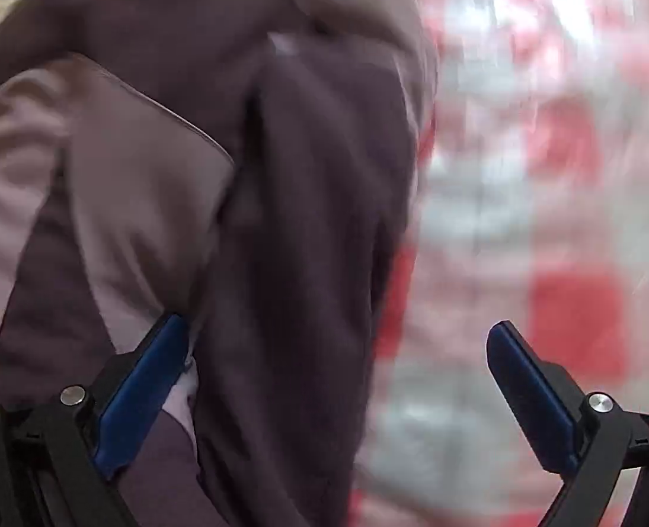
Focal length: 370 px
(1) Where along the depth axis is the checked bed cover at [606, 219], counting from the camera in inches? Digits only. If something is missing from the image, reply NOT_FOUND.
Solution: 6.3
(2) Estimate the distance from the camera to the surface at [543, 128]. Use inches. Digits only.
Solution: 7.7
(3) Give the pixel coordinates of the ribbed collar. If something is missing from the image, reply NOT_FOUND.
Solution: NOT_FOUND
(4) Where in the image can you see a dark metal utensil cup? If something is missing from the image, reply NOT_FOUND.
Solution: NOT_FOUND
